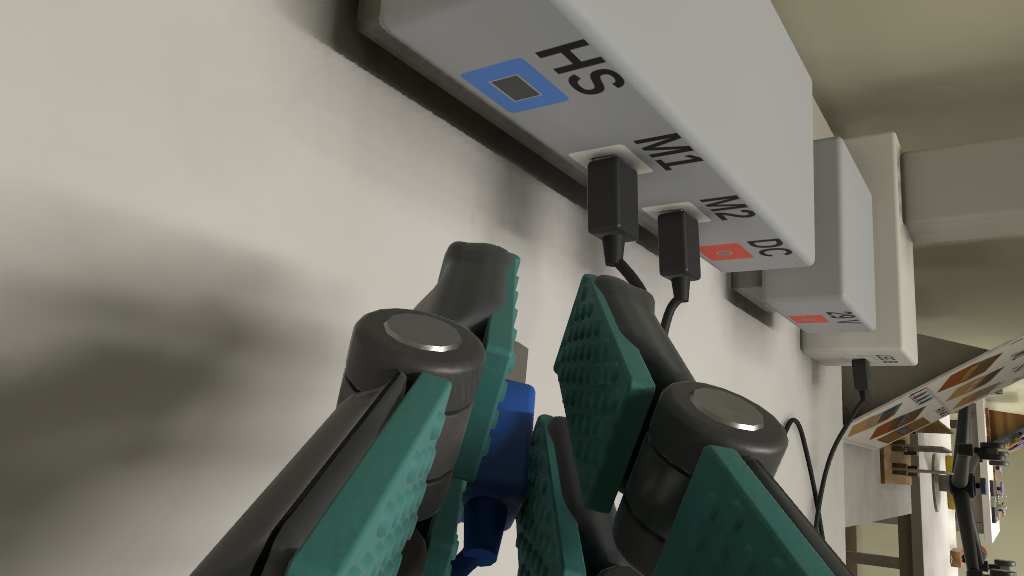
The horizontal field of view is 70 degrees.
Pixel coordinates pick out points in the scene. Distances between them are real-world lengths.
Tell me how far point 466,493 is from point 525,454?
0.54 inches

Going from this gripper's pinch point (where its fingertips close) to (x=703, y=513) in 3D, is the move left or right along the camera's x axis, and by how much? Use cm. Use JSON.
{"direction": "right", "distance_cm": 2.0}

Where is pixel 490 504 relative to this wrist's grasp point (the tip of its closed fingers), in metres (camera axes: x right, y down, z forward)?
(-0.005, 0.016, 0.009)

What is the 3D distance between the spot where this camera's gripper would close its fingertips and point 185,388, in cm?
9.0

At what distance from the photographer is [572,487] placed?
0.121 m

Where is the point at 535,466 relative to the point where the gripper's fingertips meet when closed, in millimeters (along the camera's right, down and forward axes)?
(4, 10, 11)

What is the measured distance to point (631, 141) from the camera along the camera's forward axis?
25.3cm

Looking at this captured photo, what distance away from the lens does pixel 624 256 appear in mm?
375

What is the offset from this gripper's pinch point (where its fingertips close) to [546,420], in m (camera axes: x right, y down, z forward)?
(0.006, 0.002, 0.016)

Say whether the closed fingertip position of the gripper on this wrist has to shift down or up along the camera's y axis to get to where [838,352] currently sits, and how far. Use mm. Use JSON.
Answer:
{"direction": "down", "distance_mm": 33}

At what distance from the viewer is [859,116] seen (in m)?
0.770

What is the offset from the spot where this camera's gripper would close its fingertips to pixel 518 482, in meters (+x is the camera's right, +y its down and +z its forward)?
(0.000, 0.012, 0.009)

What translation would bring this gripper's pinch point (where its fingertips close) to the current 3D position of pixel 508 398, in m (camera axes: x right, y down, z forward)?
(-0.002, -0.001, 0.024)

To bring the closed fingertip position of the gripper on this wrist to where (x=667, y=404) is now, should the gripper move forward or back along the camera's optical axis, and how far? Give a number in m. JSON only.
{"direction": "back", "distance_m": 0.038}

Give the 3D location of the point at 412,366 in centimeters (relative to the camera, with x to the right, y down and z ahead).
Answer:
(-1.1, 0.8, 8.0)

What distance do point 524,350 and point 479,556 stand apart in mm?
49

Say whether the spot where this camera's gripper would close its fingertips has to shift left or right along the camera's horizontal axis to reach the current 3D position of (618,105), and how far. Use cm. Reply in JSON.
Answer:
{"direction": "right", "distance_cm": 3.2}

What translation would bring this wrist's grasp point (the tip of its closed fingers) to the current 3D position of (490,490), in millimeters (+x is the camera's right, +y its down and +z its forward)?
(-5, 13, 8)

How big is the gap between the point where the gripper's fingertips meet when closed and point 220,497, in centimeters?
9.2
